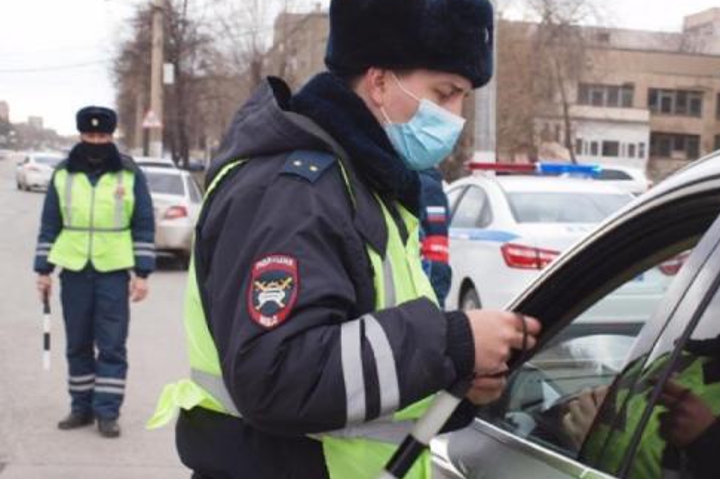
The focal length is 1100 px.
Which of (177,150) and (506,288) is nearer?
(506,288)

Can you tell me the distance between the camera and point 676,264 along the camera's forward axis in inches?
89.9

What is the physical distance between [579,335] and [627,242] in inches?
28.4

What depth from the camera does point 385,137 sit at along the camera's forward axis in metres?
2.15

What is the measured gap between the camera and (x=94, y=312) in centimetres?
647

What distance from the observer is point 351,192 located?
2.00m

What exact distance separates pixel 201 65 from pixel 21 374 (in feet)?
138

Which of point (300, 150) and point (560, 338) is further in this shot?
point (560, 338)

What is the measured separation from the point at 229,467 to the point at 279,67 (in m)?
52.4

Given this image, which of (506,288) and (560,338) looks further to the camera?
(506,288)

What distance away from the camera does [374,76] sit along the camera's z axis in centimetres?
215

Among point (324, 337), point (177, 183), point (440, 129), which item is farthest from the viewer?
point (177, 183)

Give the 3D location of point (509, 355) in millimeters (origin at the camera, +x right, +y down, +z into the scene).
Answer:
(271, 210, 1994)

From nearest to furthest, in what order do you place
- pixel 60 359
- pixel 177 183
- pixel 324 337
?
1. pixel 324 337
2. pixel 60 359
3. pixel 177 183

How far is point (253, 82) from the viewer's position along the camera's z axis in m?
49.3

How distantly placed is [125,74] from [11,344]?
43831 millimetres

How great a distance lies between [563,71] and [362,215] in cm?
5137

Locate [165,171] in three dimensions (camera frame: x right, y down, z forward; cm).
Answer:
(-303, -106, 1727)

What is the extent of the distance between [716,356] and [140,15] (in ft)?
155

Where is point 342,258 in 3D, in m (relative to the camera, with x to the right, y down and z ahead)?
(-0.03, 0.03, 1.93)

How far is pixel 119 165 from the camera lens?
662 centimetres

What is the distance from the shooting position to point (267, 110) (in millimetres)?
2101

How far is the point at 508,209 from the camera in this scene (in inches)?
394
